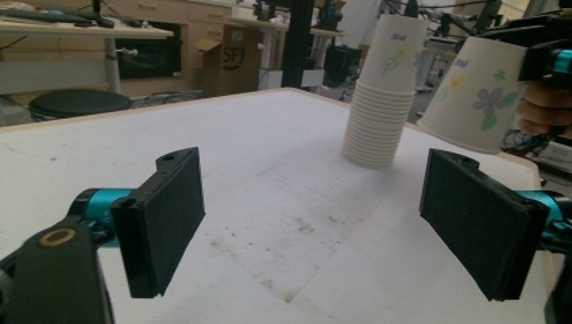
The estimated distance from the held cup located at column 476, row 95 to the spot at pixel column 217, row 296 is 239 millimetres.
Taking depth into account, the spot at pixel column 22, row 208 and the spot at pixel column 182, row 49 are 2719 millimetres apart.
When the held cup located at column 476, row 95 and the spot at pixel column 530, row 188 are compared by camera distance, the farther is the spot at pixel column 530, row 188.
